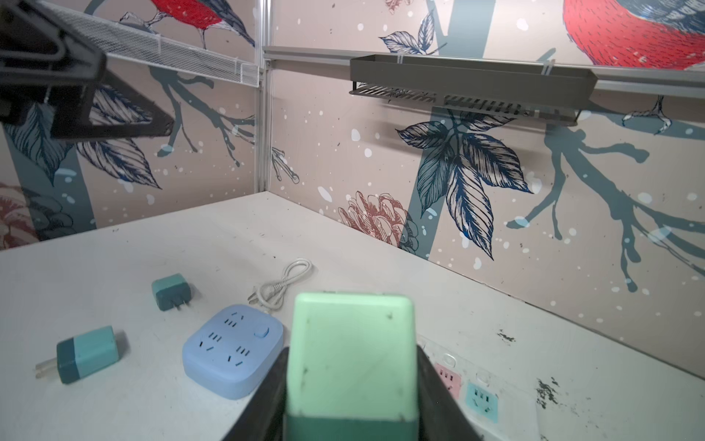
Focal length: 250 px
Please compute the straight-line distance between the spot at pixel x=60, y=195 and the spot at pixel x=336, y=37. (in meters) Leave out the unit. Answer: 0.720
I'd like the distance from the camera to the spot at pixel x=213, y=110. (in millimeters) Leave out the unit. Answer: 722
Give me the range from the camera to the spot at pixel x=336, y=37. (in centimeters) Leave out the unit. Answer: 67.4
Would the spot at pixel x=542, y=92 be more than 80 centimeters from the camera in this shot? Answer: No.
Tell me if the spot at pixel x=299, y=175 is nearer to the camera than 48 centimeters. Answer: No.
